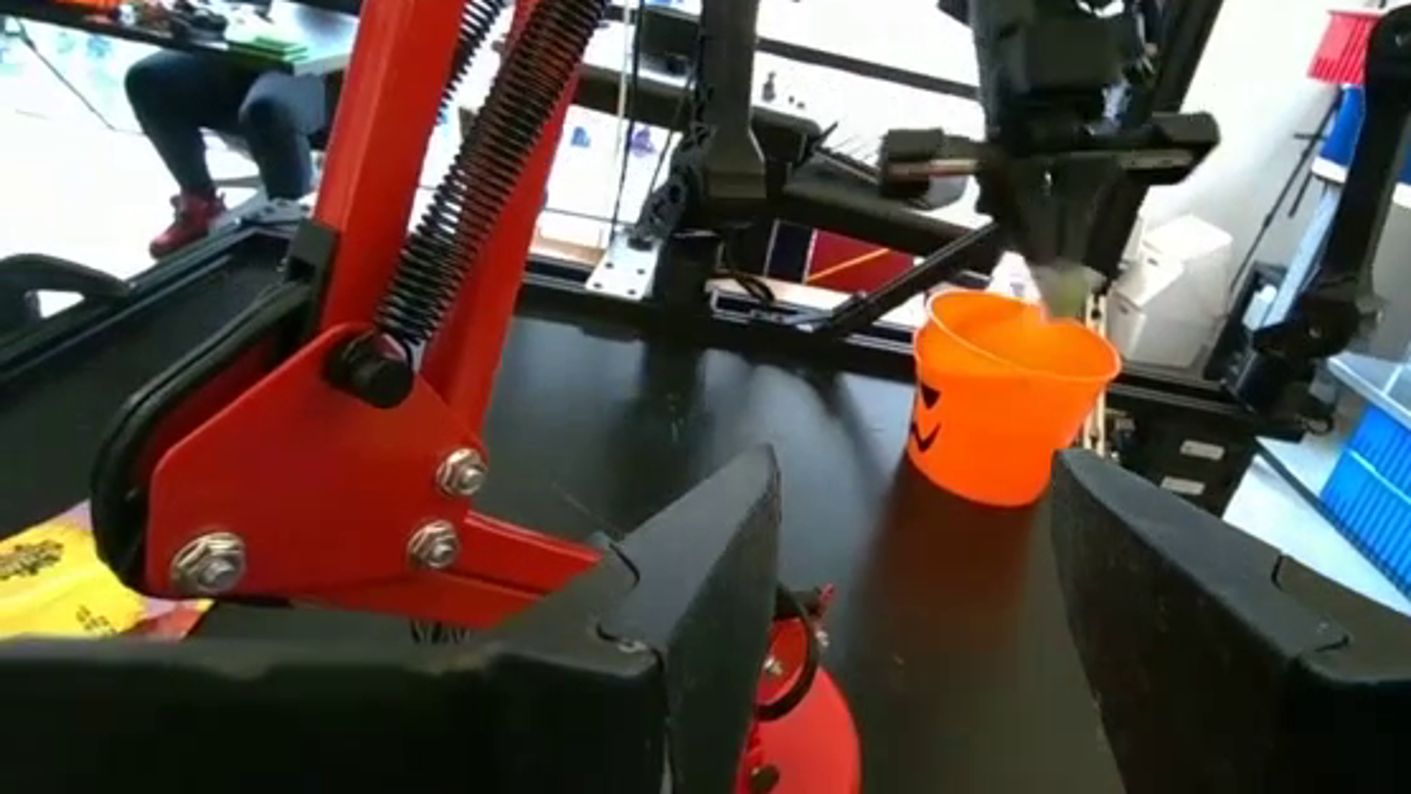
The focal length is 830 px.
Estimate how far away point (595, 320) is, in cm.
71.4
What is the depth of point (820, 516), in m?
0.54
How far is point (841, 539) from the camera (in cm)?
51.9
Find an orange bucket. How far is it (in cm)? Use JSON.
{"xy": [1018, 371], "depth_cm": 53.7}
